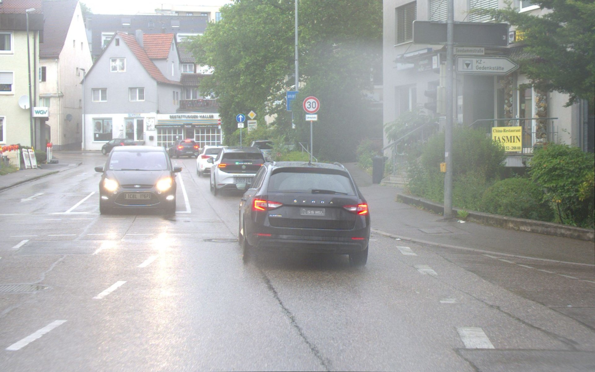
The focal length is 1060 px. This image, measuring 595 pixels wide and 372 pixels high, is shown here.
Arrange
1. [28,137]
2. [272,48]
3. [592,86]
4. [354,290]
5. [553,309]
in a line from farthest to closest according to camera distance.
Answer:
[28,137]
[272,48]
[592,86]
[354,290]
[553,309]

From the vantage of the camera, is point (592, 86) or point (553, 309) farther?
point (592, 86)

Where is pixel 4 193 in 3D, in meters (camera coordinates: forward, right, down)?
(33.02, -9.05, 0.36)

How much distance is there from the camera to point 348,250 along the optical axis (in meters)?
14.0

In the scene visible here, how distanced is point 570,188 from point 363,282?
10.3m

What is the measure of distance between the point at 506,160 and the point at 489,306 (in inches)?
638

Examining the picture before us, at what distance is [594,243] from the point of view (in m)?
20.4

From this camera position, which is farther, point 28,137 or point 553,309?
point 28,137

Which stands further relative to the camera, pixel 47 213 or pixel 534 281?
pixel 47 213

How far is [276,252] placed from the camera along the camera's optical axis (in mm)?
13896

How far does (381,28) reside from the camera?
49.2 meters

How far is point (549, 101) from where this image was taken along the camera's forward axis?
98.4 ft

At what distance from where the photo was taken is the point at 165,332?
9.34 m

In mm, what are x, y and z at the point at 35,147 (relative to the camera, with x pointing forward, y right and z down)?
(63044, -15440, -2027)

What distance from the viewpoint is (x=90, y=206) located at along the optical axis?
88.7 ft

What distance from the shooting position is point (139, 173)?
25071mm

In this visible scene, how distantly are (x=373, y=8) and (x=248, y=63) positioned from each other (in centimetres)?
652

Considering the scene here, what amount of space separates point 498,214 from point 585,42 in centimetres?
390

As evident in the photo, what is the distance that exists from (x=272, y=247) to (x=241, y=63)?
38.8m

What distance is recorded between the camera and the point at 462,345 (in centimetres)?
915

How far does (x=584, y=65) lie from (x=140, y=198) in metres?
10.5

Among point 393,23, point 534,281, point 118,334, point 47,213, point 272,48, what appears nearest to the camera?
point 118,334

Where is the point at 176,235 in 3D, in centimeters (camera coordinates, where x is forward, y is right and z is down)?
(1908, -214, 95)
